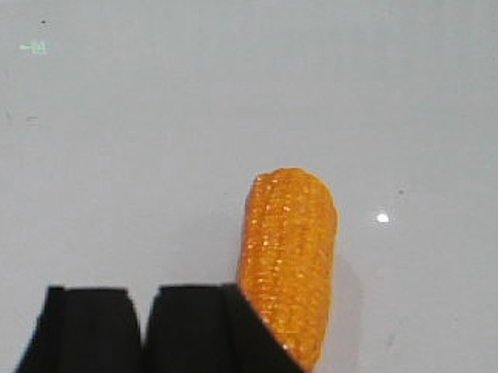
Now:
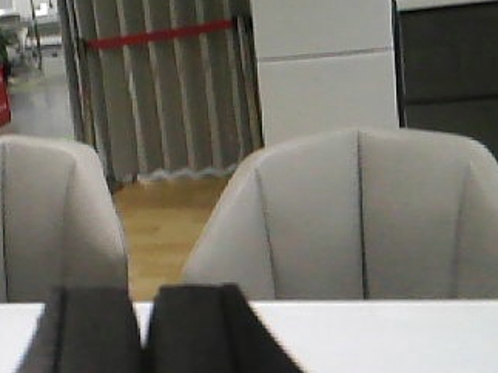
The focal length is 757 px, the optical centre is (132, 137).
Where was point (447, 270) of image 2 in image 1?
out of view
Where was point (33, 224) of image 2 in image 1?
out of view
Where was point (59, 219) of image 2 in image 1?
out of view
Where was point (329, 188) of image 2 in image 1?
out of view
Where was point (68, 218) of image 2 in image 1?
out of view
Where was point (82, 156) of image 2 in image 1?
out of view
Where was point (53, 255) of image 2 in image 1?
out of view
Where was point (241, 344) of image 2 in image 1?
on the gripper
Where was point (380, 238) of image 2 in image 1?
out of view
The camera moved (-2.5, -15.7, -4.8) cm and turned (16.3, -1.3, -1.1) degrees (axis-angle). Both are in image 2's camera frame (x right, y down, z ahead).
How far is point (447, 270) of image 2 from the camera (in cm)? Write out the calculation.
Match in image 1: out of view, so can't triangulate
Estimated depth ~ 99.3 cm
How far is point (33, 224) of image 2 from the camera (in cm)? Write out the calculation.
Match in image 1: out of view, so can't triangulate
Estimated depth ~ 131.4 cm
